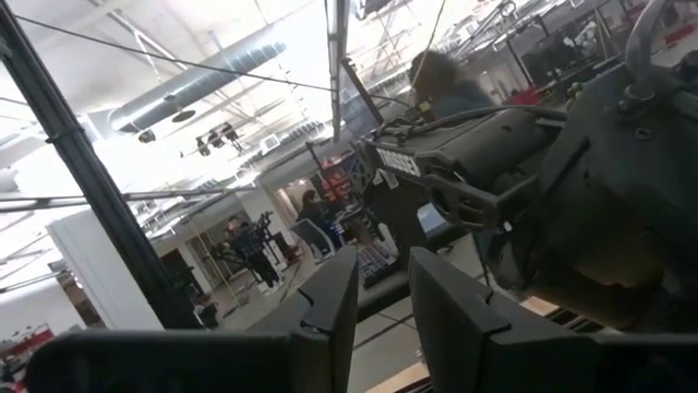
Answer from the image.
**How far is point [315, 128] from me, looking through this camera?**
488.3cm

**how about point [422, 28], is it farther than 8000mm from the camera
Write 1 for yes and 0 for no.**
0

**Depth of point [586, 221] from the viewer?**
14.8cm

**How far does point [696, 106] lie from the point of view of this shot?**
12.0cm

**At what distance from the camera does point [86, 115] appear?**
329.3cm

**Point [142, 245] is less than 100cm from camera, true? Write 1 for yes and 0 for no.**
1

